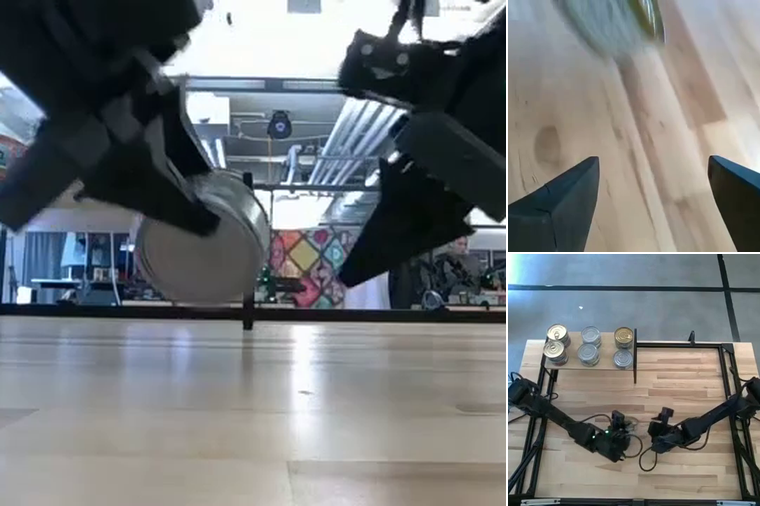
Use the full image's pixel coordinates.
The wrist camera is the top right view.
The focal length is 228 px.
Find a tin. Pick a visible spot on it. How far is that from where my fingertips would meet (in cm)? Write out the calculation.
Where the fingertips would meet: pixel (658, 164), depth ≈ 10.9 cm
Tin: pixel (616, 20), depth ≈ 21.0 cm
Forward = object depth − fingertip depth = 21.0 − 10.9 = 10.1 cm
Right of the fingertips ≈ -2.8 cm
Down from the fingertips ≈ -11.6 cm
Total distance = √(forward² + right² + down²) = √(10.1² + (-2.8)² + (-11.6)²) = 15.6 cm
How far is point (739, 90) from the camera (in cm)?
22.4
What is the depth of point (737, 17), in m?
0.265
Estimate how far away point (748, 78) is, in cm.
23.4
